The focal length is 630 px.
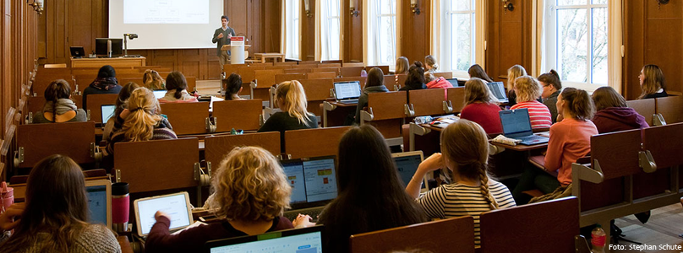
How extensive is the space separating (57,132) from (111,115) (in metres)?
0.96

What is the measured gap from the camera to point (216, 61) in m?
17.3

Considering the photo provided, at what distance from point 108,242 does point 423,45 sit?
9842 mm

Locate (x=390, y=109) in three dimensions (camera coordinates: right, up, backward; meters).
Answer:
(0.50, 0.18, -6.50)

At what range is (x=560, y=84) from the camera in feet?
19.0

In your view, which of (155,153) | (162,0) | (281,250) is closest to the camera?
(281,250)

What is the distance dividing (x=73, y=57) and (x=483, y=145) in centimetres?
1222

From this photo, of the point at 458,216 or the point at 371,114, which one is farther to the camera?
the point at 371,114

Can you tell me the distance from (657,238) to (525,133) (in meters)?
1.15

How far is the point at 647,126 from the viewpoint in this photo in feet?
14.6

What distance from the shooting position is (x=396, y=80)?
8820 mm

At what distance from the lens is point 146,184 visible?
149 inches

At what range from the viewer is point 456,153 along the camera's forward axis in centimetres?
256

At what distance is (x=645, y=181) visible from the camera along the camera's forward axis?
4.14m

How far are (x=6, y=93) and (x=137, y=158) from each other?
2773mm

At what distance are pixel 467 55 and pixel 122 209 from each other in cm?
890

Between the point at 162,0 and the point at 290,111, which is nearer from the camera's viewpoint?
the point at 290,111

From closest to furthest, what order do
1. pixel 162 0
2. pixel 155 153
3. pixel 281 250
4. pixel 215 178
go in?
pixel 281 250, pixel 215 178, pixel 155 153, pixel 162 0

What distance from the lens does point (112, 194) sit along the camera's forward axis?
2574 mm

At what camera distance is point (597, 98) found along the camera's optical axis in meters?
4.56

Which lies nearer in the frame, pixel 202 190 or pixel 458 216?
pixel 458 216

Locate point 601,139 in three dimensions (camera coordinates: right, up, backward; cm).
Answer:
(153, -8, -372)

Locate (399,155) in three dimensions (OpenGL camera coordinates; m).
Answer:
(0.29, -0.14, -3.14)
